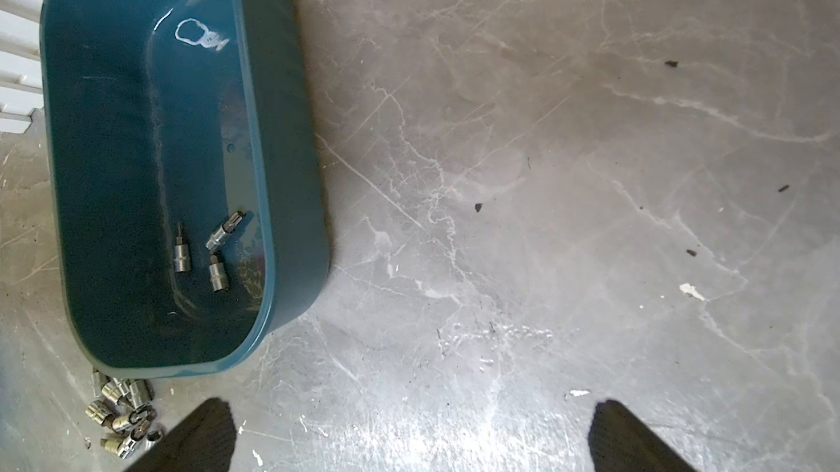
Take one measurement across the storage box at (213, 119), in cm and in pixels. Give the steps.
Physical size ≈ 16.9 cm
Edge pixels: (46, 139), (312, 108)
Size in the image = √((312 - 46)² + (139 - 108)²) = 268 px
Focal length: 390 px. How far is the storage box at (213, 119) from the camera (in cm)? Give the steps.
Distance = focal length × physical size / size in the image = 390 × 16.9 / 268 = 24.6 cm
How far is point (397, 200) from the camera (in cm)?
22.8
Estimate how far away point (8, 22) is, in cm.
29.1
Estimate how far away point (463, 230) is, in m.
0.21
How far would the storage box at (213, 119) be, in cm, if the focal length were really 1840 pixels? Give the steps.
Distance = focal length × physical size / size in the image = 1840 × 16.9 / 268 = 116.0 cm
